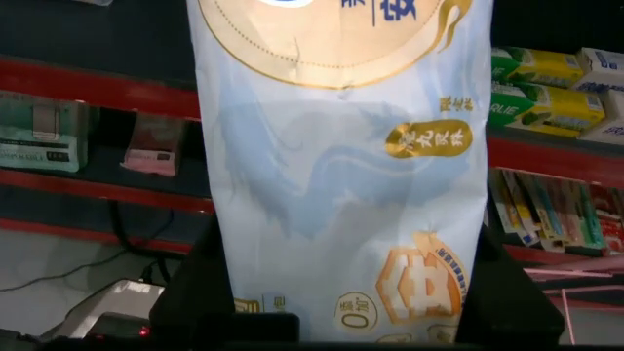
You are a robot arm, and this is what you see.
Is it the point at (579,107) or the point at (51,247) that's closer to the camera?
A: the point at (579,107) B: the point at (51,247)
Answer: A
What's the distance from my viewpoint to the point at (129,227)?
A: 1103 millimetres B: 2300 millimetres
Answer: A
How far does the point at (51,247) sit from the point at (173,31)?
A: 1181 millimetres B: 2143 millimetres C: 3888 millimetres
Answer: A
Who's closer to the camera, the point at (26,238) or the point at (22,156)?
A: the point at (26,238) B: the point at (22,156)
Answer: B
Less than 800 millimetres from the camera: is that where the point at (173,31) is?
A: No B: Yes
Answer: B
